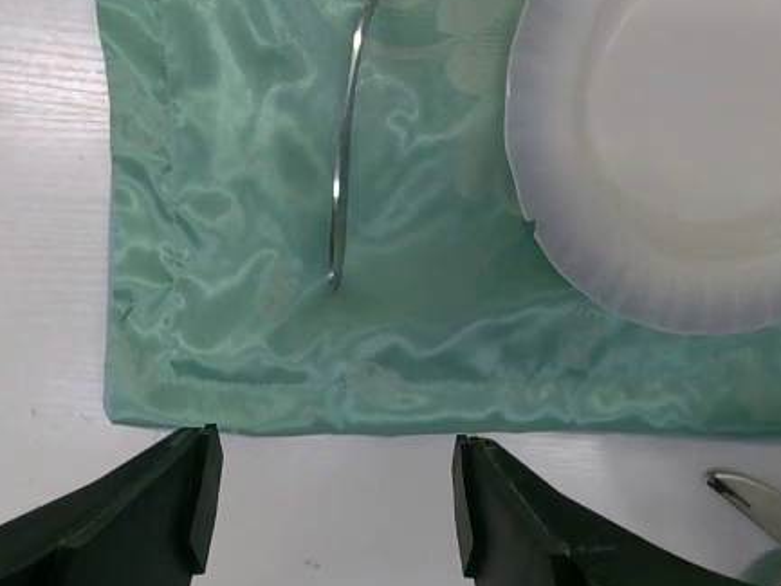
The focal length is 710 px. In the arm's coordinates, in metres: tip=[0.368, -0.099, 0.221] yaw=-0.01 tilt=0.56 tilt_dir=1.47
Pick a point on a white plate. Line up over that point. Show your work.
White plate: at (724, 101)
Going straight down, the gripper lands at: (326, 269)
Offset right in the picture ≈ 0.177 m
Offset up in the picture ≈ 0.078 m
Picture right, in the arm's axes = (cos(yaw), sin(yaw)) = (cos(-0.01), sin(-0.01)) = (1.000, -0.010)
Picture up, in the arm's axes = (-sin(yaw), cos(yaw)) = (0.010, 1.000)
Move = offset right × picture right + offset up × picture up = 0.177 × (1.000, -0.010) + 0.078 × (0.010, 1.000) = (0.178, 0.076) m
Goal = tip + move = (0.368, -0.099) + (0.178, 0.076) = (0.546, -0.023) m
Distance to move = √(0.178² + 0.076²) = 0.194 m
Already lined up (within 0.02 m)? 0.194 ≥ 0.02, so no
